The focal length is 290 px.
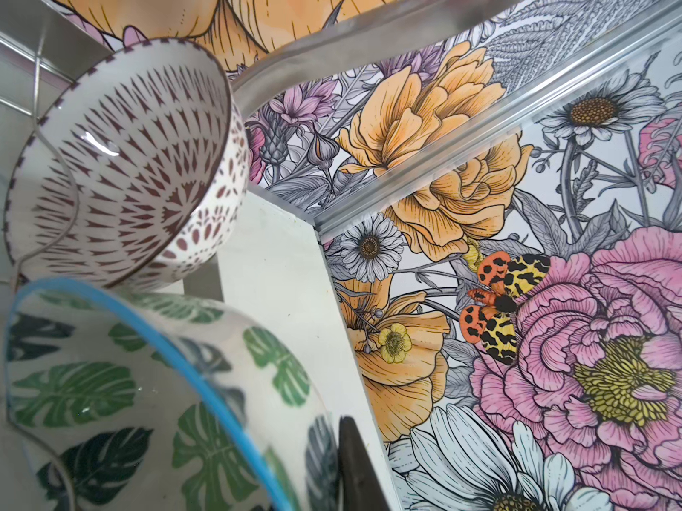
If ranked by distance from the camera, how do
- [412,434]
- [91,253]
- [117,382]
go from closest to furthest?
[117,382]
[91,253]
[412,434]

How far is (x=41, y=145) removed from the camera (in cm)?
13.4

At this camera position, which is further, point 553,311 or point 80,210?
point 553,311

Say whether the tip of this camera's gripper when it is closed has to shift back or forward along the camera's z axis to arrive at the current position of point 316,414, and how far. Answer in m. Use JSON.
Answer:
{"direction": "back", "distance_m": 0.020}

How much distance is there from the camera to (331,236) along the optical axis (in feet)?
1.894

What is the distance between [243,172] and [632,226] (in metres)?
0.496

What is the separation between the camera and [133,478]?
0.341ft

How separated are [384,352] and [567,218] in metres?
0.328

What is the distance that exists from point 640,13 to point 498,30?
0.687ft

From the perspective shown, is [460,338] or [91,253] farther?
[460,338]

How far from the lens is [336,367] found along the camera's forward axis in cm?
36.4

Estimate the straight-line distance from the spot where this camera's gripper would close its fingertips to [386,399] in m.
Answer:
0.434

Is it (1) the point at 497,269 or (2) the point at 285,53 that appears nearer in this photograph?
(2) the point at 285,53

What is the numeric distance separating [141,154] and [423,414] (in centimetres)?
48.1

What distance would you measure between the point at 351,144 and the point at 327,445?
1.325ft

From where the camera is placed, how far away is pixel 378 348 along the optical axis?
1.645 feet

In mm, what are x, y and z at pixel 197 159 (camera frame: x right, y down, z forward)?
(-81, -50, 159)

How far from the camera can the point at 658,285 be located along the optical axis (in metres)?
0.369

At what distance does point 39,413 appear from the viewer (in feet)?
0.298

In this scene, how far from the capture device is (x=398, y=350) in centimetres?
48.6

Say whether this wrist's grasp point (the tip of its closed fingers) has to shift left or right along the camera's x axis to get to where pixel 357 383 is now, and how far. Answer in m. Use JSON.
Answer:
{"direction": "right", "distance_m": 0.028}

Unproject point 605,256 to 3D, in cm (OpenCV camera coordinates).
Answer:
(34.7, 0.3, 39.6)

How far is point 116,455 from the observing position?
10.3cm

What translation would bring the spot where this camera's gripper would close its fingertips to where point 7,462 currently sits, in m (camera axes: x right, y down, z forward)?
(-0.131, 0.023, 0.014)

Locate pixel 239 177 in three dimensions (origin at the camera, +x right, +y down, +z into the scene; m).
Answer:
(-0.041, -0.029, 0.115)

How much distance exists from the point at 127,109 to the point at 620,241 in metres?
0.536

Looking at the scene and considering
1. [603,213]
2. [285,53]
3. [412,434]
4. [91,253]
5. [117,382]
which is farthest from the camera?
[412,434]
